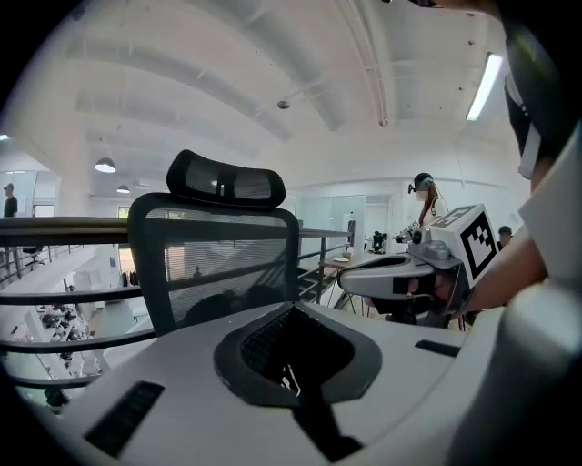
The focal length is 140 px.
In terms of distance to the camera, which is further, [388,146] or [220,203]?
[388,146]

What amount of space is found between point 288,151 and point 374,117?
2279mm

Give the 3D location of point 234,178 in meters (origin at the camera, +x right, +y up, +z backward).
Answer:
(-0.190, 0.180, -0.418)

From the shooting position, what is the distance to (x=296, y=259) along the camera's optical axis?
0.518m

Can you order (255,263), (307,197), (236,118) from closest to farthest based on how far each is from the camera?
(255,263) → (236,118) → (307,197)

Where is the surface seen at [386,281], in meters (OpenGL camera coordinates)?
(0.095, -0.049, -0.117)

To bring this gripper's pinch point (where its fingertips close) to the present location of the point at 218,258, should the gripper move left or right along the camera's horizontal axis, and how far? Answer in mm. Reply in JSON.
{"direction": "left", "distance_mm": 214}

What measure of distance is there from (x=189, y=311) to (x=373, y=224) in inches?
192.10

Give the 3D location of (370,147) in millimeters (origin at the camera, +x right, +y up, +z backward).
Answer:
(1661, 1793, -2383)

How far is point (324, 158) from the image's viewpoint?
299.0 cm

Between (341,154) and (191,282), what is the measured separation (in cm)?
339.8

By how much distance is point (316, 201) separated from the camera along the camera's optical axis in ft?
14.231

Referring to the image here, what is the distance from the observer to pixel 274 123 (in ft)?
9.420

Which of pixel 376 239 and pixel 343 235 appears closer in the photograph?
pixel 343 235

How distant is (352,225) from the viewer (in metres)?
2.800

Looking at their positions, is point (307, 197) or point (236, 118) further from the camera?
point (307, 197)

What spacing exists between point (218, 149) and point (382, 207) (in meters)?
5.348

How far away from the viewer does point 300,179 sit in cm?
338.9

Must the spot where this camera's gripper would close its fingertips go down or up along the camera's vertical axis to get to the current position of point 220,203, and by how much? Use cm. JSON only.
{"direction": "up", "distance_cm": 14.0}

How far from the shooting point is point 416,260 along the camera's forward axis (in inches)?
5.14

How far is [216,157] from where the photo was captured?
346.2 centimetres

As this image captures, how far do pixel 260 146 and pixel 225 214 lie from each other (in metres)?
4.374

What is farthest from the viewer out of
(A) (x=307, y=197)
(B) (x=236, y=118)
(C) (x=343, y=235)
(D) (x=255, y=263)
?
(A) (x=307, y=197)

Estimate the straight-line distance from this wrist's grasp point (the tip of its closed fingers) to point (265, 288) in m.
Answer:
0.369

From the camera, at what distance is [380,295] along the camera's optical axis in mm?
119

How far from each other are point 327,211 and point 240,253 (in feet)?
13.242

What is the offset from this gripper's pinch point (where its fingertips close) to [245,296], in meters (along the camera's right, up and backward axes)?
(-0.151, -0.142, -0.279)
